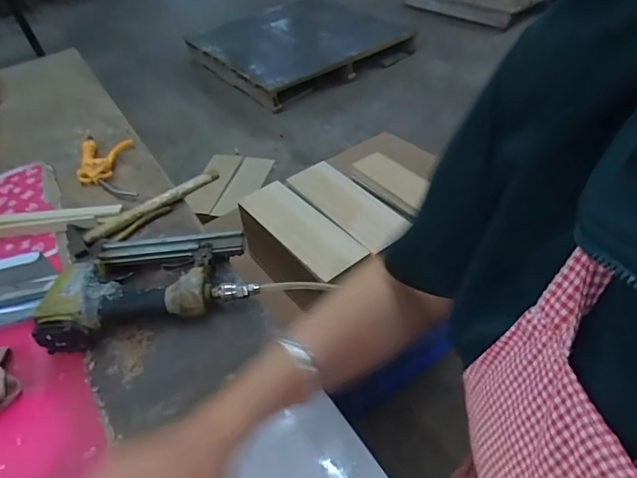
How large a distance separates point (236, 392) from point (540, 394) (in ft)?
0.692

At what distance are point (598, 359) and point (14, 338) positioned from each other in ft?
1.996

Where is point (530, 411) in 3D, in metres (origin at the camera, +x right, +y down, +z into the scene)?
(0.104, 0.085, 0.202)

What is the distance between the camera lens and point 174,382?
453mm

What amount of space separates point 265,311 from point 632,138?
16.16 inches

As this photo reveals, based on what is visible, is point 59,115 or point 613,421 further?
point 59,115

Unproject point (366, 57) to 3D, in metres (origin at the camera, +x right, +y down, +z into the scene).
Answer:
(0.298, -1.147, 2.584)

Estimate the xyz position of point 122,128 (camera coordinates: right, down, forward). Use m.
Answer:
(-0.406, -0.229, 0.833)

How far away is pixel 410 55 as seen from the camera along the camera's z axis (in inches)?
100.39

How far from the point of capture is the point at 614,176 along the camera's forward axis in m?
0.159

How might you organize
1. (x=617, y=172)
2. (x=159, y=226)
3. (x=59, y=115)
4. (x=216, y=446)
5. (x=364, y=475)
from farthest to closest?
(x=59, y=115) → (x=159, y=226) → (x=364, y=475) → (x=216, y=446) → (x=617, y=172)

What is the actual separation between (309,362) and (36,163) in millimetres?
733

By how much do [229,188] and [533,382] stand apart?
3.776 feet

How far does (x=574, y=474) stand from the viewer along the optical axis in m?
0.177

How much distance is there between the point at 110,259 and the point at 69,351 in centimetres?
12.6

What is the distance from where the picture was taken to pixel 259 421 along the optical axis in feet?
1.001

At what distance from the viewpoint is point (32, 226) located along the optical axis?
0.637 metres

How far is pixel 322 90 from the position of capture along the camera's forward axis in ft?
7.624

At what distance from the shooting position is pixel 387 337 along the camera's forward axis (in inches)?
14.82

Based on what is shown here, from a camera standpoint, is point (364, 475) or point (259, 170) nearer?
point (364, 475)

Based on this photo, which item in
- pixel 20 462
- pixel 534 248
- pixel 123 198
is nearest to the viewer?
pixel 534 248

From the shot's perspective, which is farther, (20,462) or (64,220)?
(64,220)

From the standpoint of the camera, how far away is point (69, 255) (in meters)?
0.598
